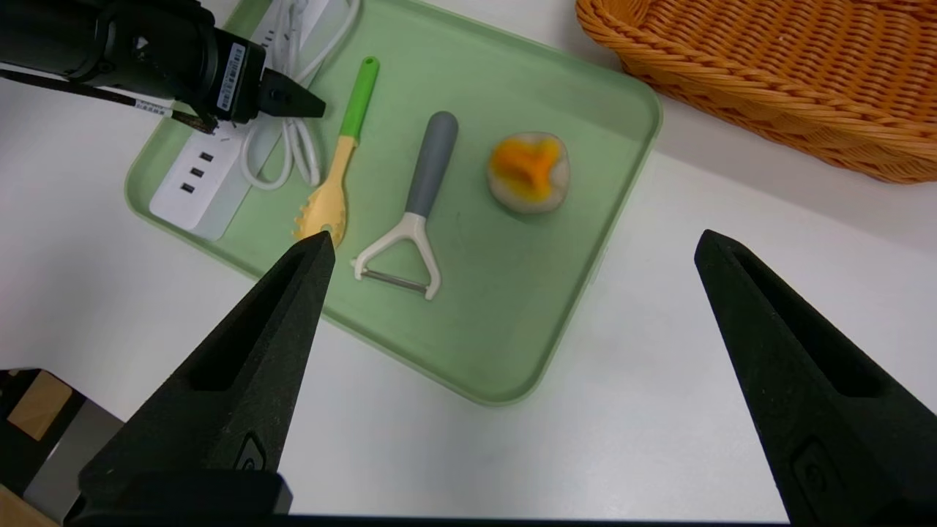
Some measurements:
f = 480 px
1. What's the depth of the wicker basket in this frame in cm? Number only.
34.6
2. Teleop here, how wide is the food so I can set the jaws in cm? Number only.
5.7
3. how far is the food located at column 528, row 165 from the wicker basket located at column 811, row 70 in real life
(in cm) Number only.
22.6
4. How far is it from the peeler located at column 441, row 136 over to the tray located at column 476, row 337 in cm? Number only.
15.3
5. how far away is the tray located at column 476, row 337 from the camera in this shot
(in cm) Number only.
34.1
